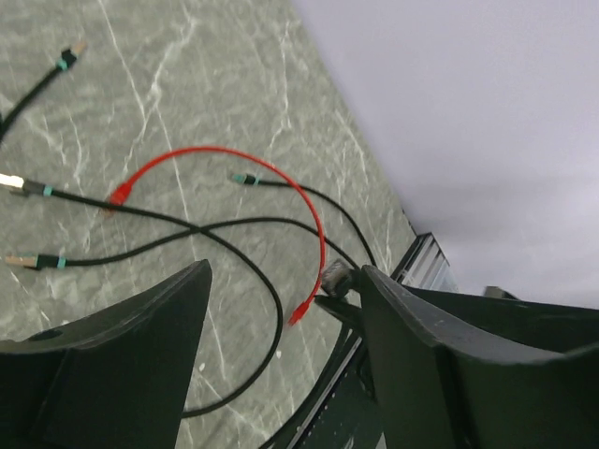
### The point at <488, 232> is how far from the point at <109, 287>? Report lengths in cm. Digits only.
68.9

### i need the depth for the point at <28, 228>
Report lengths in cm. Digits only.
32.3

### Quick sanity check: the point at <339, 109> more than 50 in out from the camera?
no

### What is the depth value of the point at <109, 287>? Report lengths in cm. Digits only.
35.6

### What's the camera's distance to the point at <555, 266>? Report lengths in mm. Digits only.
699

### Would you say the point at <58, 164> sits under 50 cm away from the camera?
yes

